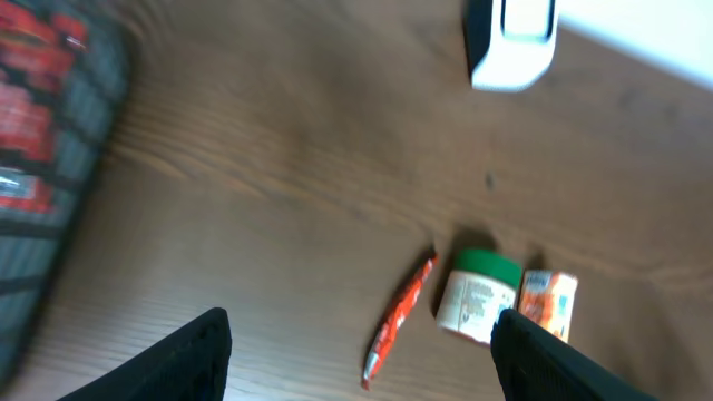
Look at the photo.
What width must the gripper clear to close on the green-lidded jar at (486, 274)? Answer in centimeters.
Width-wise, the green-lidded jar at (486, 274) comes in at 6.3 centimeters.
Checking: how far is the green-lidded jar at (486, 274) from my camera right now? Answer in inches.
The green-lidded jar at (486, 274) is at a depth of 13.5 inches.
